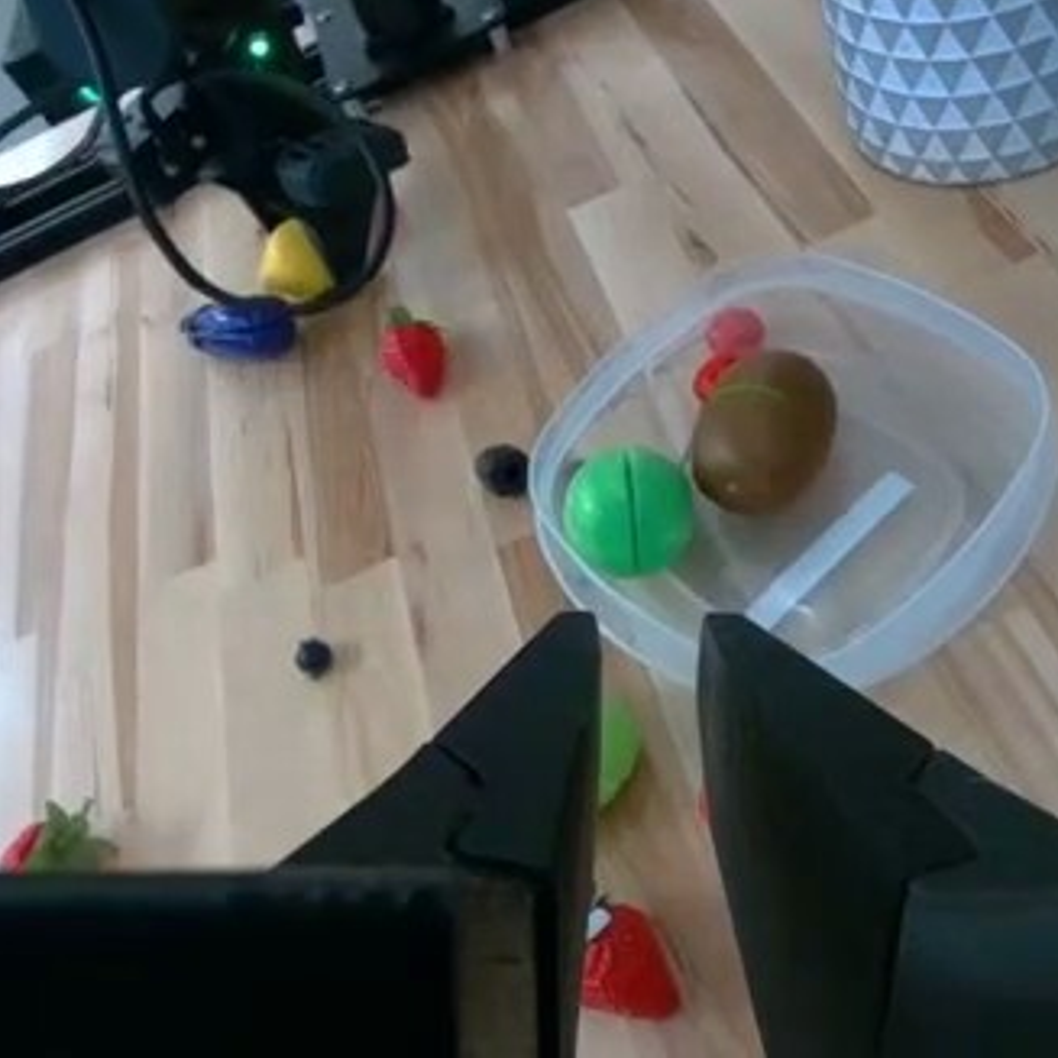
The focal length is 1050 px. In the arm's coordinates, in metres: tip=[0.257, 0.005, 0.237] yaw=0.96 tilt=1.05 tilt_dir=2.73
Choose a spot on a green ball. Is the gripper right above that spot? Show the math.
Green ball: pixel (629, 509)
Spot straight below the gripper: below the picture
Gap right in the picture ≈ -0.059 m
Gap up in the picture ≈ 0.173 m
Picture right, in the arm's axes = (cos(yaw), sin(yaw)) = (cos(0.96), sin(0.96)) = (0.574, 0.819)
Picture up, in the arm's axes = (-sin(yaw), cos(yaw)) = (-0.819, 0.574)
Move = gap right × picture right + gap up × picture up = -0.059 × (0.574, 0.819) + 0.173 × (-0.819, 0.574) = (-0.176, 0.051) m
New position = tip + move = (0.257, 0.005) + (-0.176, 0.051) = (0.081, 0.056) m
Distance to move = √((-0.176)² + 0.051²) = 0.183 m
Lined up (within 0.02 m)? 0.183 ≥ 0.02, so no
